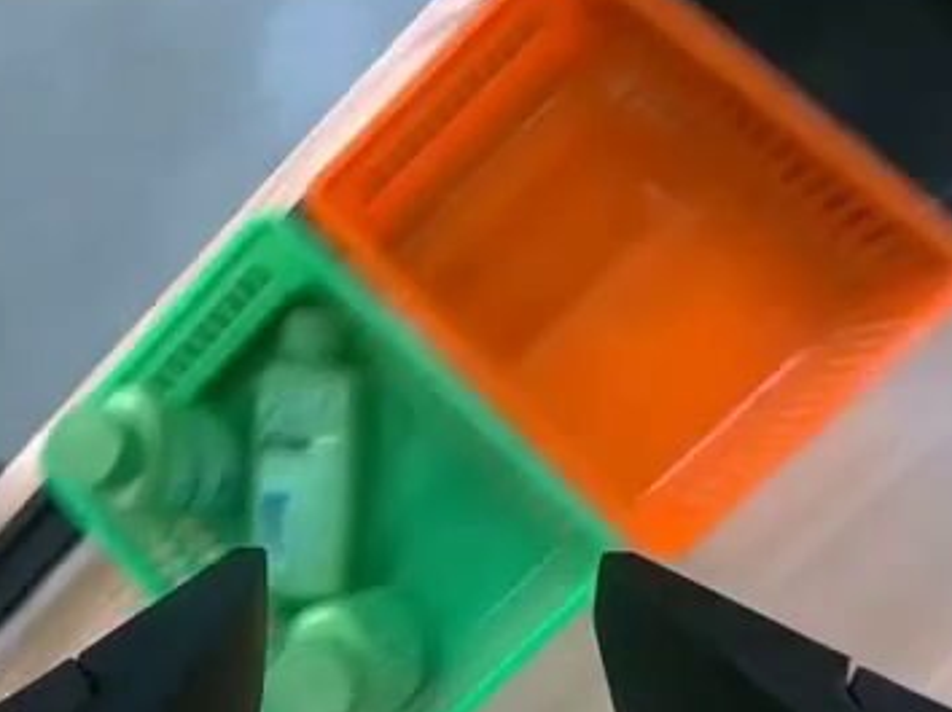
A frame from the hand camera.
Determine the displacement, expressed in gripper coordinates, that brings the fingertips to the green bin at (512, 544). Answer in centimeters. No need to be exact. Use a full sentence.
Shift 4 cm to the right, 7 cm down and 17 cm forward.
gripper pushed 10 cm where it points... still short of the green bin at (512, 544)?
yep
